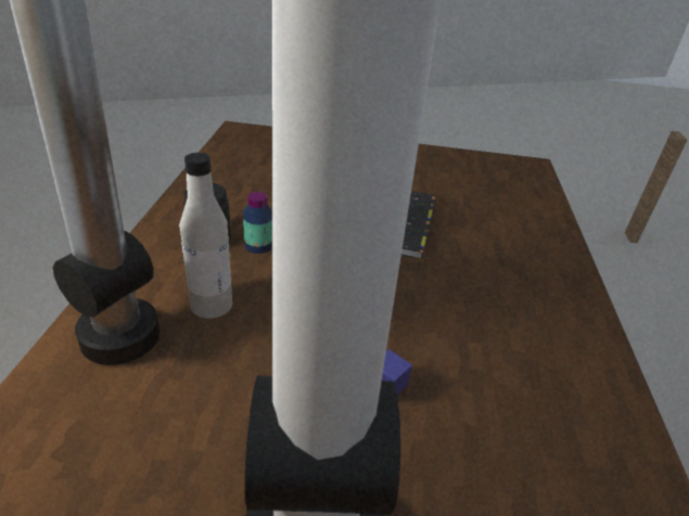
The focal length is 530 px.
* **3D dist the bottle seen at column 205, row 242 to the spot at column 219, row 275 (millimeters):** 60
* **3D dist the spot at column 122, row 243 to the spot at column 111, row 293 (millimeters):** 58
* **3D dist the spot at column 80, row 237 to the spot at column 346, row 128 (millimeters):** 434
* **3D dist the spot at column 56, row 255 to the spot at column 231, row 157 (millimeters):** 1409
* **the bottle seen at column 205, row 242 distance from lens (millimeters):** 666
